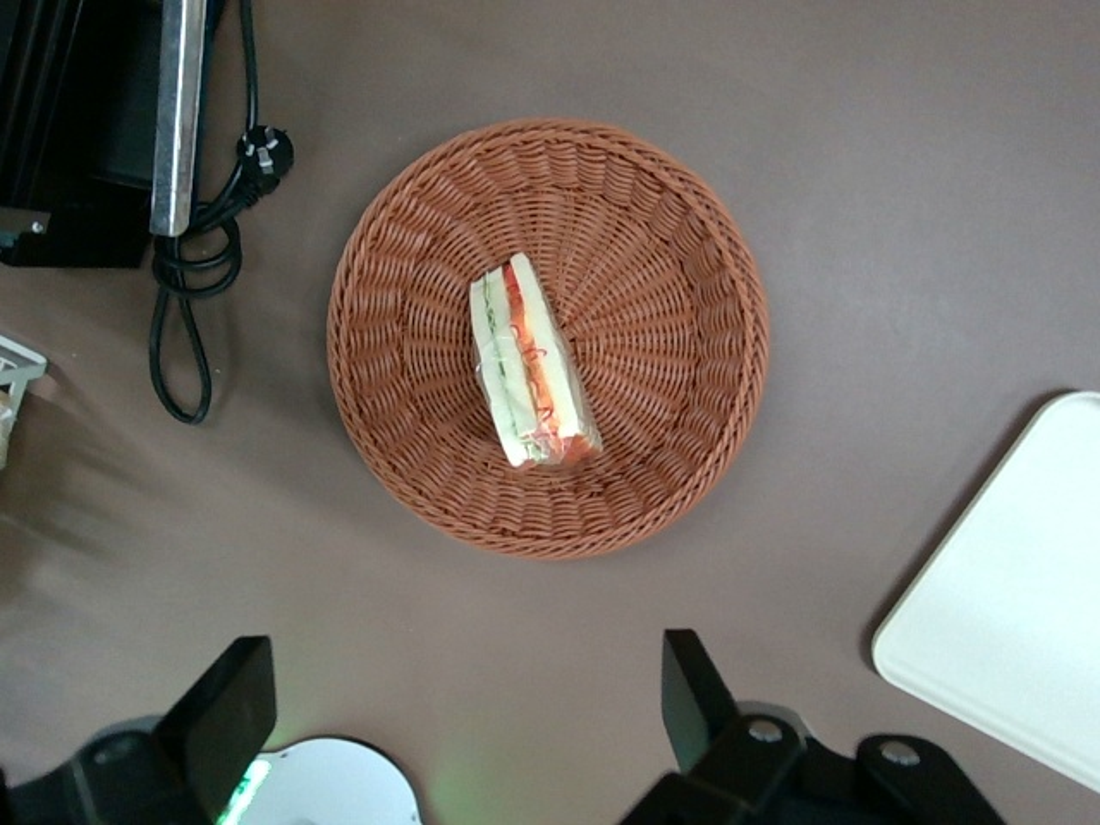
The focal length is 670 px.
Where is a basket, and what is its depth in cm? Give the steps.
Location: (681, 284)
Edges: (327, 339), (767, 339)
Size in pixels = 767 - 327 = 440 px
Physical size ≈ 29.0 cm
Depth = focal length · physical size / size in pixels = 670 · 29.0 / 440 = 44.2 cm
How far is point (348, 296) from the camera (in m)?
0.439
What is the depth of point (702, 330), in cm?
47.0
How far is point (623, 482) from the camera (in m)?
0.494
